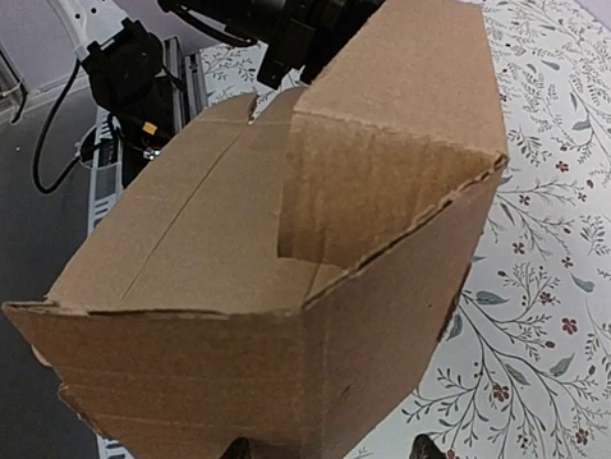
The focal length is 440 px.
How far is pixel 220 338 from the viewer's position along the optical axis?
0.237ft

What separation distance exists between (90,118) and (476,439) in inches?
24.43

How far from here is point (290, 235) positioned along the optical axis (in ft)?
0.368

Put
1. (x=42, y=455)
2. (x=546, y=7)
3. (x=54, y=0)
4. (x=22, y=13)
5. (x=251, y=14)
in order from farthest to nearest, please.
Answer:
(x=546, y=7)
(x=22, y=13)
(x=54, y=0)
(x=42, y=455)
(x=251, y=14)

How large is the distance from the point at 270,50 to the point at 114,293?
148mm

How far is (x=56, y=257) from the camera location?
44.7 cm

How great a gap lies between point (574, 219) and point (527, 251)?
0.077m

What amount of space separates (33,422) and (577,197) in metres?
0.620

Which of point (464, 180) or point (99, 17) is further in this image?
point (99, 17)

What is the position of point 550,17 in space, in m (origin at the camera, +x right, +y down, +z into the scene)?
(0.427, -0.376, 0.620)

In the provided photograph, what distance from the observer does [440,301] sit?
0.359 ft

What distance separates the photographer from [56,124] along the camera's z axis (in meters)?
0.578

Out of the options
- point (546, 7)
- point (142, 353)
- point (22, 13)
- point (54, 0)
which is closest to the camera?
point (142, 353)

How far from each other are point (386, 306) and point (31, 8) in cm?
72.2

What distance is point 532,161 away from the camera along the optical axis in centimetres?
45.3

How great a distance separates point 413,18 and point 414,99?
8.4cm

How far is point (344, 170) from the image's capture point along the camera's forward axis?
0.321ft

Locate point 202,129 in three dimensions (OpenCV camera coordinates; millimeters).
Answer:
(-73, -70, 298)

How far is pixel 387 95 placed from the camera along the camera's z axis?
10.1cm

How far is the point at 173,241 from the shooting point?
8.58 inches

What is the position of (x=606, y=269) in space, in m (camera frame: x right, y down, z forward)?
(0.307, 0.041, 0.371)

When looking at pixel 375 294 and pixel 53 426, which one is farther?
pixel 53 426
